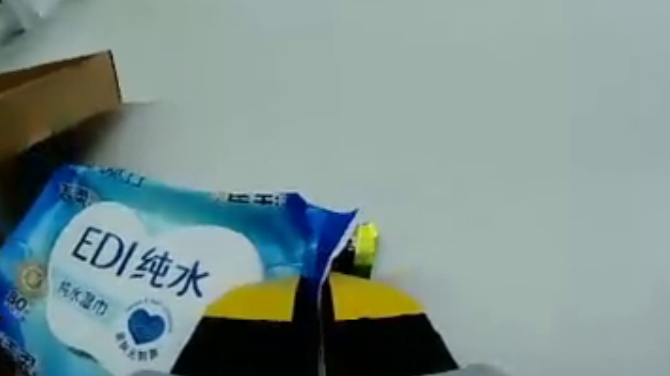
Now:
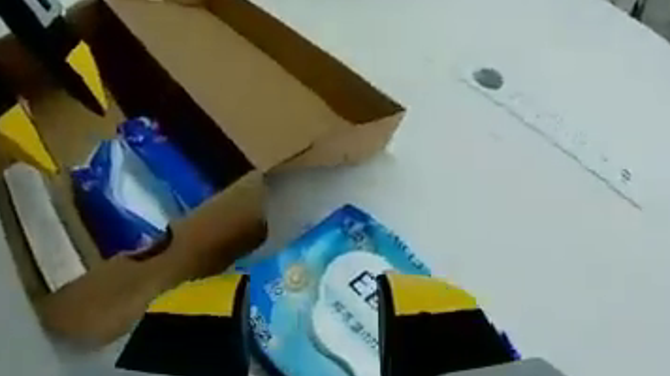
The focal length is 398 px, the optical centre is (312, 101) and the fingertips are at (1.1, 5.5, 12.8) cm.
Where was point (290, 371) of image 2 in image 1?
out of view
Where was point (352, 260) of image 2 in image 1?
[76, 223]
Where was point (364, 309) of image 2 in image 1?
[92, 274]
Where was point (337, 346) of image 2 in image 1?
[70, 333]
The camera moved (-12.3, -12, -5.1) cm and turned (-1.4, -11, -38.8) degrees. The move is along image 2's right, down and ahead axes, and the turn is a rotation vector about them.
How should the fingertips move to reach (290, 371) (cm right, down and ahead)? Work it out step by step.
In image 1: out of view, so can't triangulate
Depth by eye: about 18.2 cm
Right of the camera: about -1.2 cm
Down from the camera: about 14.9 cm
From the fingertips = (right, down, depth) - fingertips = (-1.2, 14.9, 18.2) - (1.1, 5.5, 12.8) = (-2.3, 9.4, 5.4) cm
Would closing now pinch that exact spot? no
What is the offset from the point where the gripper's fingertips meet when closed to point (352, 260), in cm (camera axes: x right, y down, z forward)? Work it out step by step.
In image 1: (76, 223)
Lens distortion: too large to triangulate
Depth by eye: about 23.9 cm
Right of the camera: about 2.6 cm
Down from the camera: about 10.2 cm
From the fingertips = (right, down, depth) - fingertips = (2.6, 10.2, 23.9) - (1.1, 5.5, 12.8) = (1.5, 4.7, 11.1) cm
Would closing now pinch that exact spot? no
